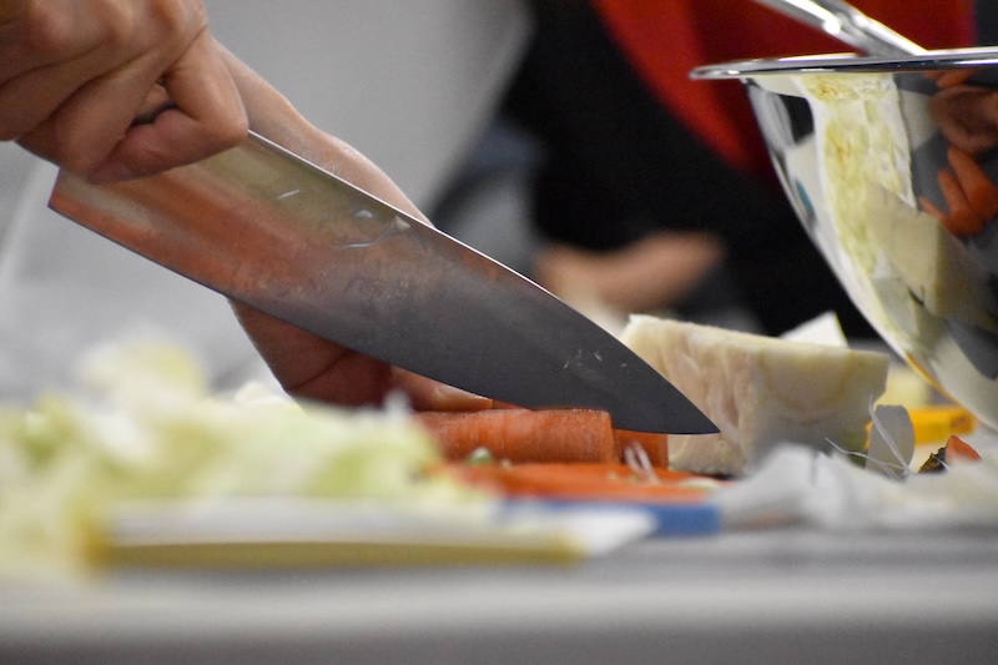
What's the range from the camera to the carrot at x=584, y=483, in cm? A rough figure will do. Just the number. 42
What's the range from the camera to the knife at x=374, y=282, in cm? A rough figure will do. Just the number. 53
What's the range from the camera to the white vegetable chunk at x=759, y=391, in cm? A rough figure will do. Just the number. 54
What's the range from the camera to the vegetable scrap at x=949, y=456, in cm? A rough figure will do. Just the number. 50
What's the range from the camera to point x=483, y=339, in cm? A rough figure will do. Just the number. 53
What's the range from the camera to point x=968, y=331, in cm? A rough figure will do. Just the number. 50
